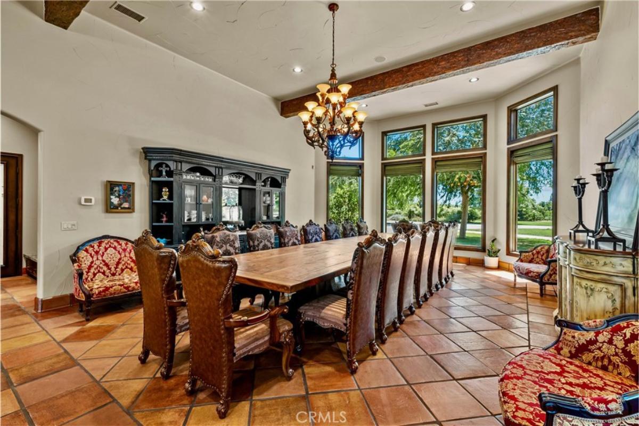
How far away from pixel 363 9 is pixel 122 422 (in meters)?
4.34

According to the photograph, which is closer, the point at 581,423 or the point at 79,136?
the point at 581,423

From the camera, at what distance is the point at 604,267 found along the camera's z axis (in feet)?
6.40

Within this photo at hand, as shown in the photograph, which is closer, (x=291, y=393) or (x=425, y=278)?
(x=291, y=393)

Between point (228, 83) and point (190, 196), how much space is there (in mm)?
2280

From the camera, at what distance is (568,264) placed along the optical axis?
2291 mm

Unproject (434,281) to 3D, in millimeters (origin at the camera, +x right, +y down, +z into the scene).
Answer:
(1771, 1051, 4266)

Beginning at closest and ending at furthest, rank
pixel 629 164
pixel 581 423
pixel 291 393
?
1. pixel 581 423
2. pixel 291 393
3. pixel 629 164

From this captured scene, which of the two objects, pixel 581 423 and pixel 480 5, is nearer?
pixel 581 423

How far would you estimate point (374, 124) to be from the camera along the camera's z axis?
24.9ft

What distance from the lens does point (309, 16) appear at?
3395mm

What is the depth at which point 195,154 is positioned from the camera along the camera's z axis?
4379 mm

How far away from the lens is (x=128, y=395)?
191 cm

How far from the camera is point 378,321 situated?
2635 millimetres

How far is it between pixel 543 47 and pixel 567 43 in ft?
0.79

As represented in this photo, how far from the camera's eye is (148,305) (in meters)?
2.19

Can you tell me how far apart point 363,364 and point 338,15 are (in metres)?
3.81

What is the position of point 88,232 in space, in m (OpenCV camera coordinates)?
(-3.06, 0.26, 3.67)

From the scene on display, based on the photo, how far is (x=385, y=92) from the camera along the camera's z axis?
4.97m

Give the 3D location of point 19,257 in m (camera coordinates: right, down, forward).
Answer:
(-5.58, 0.83, 5.17)

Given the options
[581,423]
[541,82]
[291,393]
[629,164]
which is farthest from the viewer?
[541,82]

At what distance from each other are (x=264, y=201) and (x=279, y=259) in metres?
3.03

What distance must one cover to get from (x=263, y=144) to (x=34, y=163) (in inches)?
167
